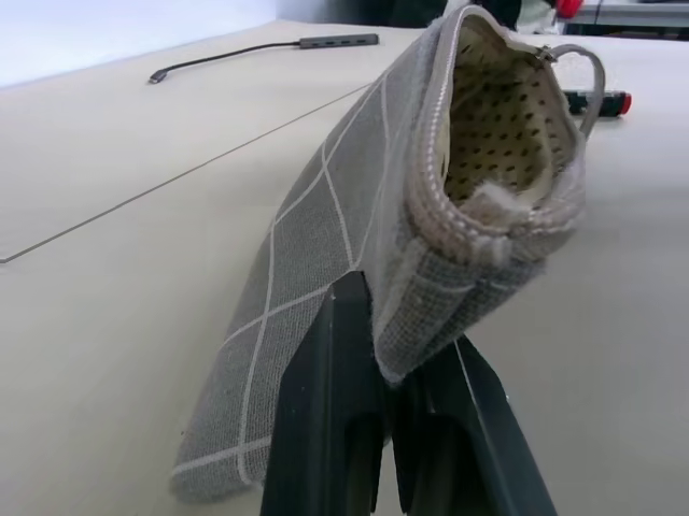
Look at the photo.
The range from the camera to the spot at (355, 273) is 89 mm.
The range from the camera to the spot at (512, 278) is 54 mm.
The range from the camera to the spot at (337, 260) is 125 mm.
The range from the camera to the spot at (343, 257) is 124 mm.
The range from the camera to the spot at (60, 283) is 208 mm.
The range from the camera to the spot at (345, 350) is 63 mm.
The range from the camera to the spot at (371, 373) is 61 mm.
